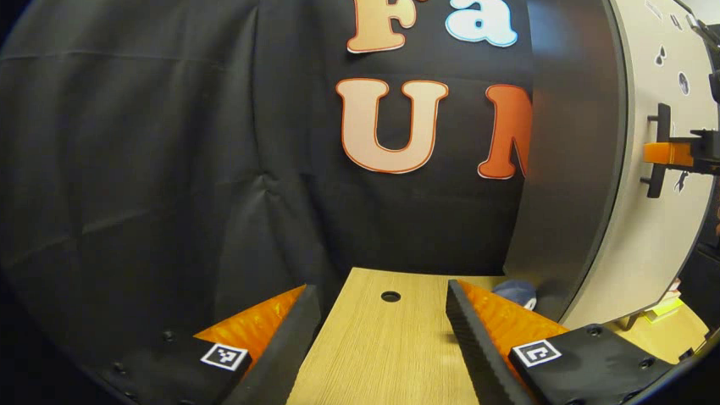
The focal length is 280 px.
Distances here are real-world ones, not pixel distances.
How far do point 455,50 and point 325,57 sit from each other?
0.405 m

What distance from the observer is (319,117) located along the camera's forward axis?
0.817 m

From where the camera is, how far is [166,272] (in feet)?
1.811

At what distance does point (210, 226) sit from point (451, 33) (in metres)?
0.962

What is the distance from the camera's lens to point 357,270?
3.015ft

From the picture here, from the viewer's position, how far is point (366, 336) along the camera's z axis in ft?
1.953

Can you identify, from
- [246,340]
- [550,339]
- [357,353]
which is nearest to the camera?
[550,339]

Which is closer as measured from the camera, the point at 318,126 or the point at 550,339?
the point at 550,339

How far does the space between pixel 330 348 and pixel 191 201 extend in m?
0.531

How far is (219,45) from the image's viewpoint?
57.5cm

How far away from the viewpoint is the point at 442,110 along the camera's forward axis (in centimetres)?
71.9

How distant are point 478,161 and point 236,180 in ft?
2.354

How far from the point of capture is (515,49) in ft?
2.006

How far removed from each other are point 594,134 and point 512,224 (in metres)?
0.544

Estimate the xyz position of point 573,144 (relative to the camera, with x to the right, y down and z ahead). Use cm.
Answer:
(37.3, -10.2, 36.1)

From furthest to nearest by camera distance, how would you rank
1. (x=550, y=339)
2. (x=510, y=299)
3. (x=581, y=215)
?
(x=510, y=299)
(x=581, y=215)
(x=550, y=339)

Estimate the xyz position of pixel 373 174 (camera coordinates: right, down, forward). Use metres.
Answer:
(0.042, -0.098, 0.832)

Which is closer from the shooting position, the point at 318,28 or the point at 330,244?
the point at 318,28

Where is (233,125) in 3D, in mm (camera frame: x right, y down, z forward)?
(-373, -237, 707)

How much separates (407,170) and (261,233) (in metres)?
0.511

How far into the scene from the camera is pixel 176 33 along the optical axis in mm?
430

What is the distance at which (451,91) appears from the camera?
69.4 cm

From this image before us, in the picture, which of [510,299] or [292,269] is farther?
[292,269]
